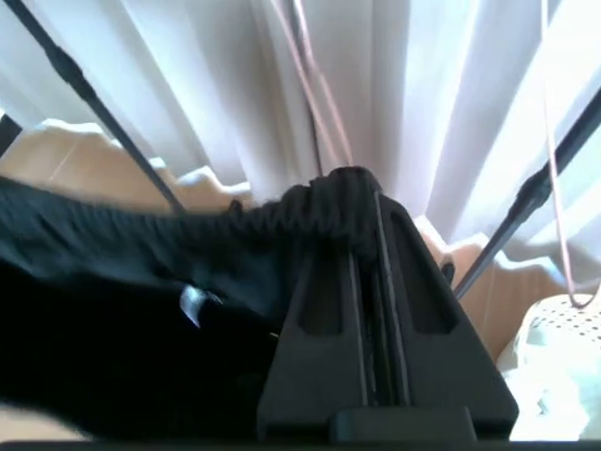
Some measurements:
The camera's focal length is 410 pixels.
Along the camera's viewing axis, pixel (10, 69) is 1416 mm out.
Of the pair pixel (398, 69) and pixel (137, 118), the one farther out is pixel (137, 118).
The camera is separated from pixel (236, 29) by 819 mm.
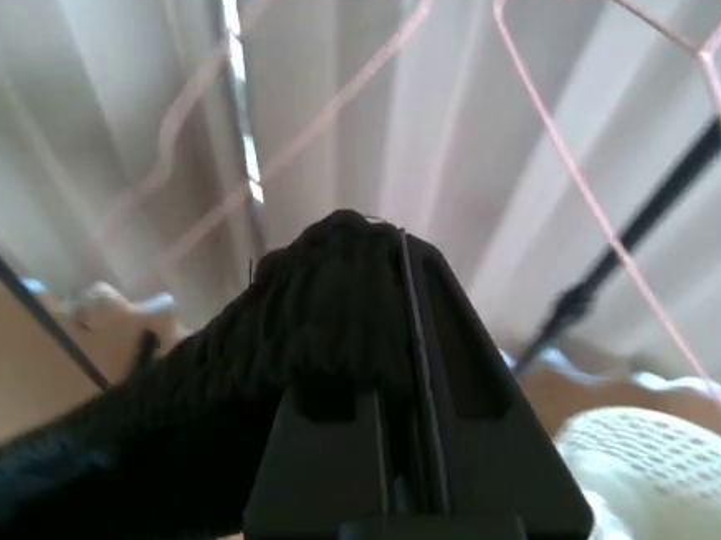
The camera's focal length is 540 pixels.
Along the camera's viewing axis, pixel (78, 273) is 1287 mm out.
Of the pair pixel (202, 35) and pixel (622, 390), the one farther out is pixel (622, 390).
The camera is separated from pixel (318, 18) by 648 mm.
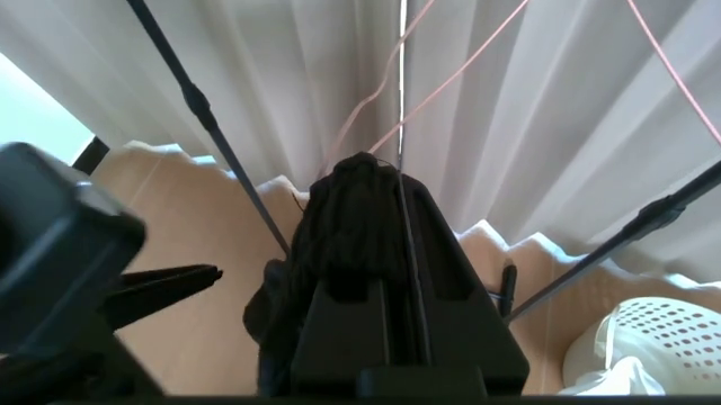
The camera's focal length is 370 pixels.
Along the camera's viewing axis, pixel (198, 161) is 1654 mm out.
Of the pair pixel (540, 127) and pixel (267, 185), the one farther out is pixel (267, 185).
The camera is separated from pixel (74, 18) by 969 mm.
